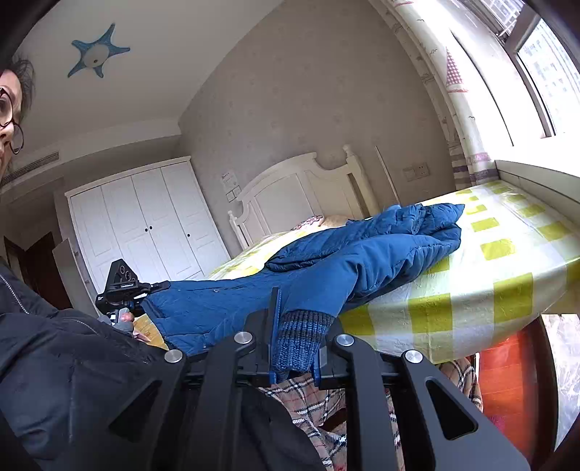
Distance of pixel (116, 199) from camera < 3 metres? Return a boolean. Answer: true
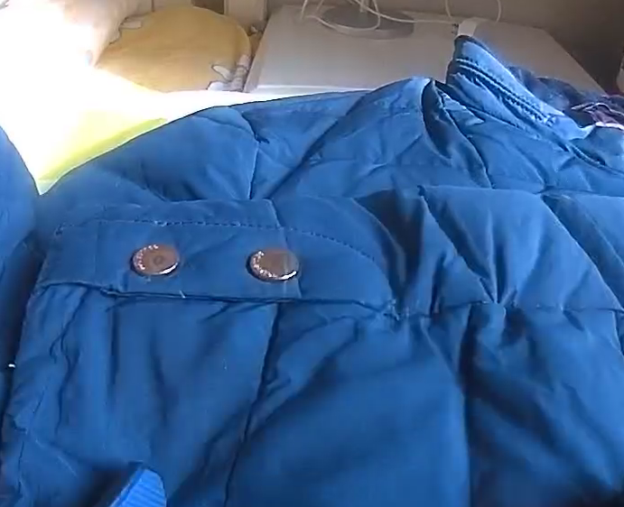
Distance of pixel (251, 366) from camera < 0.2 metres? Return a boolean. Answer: true
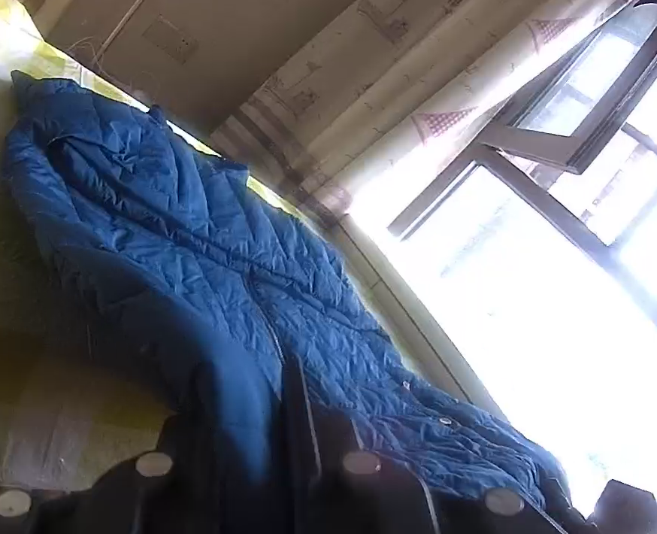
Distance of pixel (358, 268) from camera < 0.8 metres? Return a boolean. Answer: false
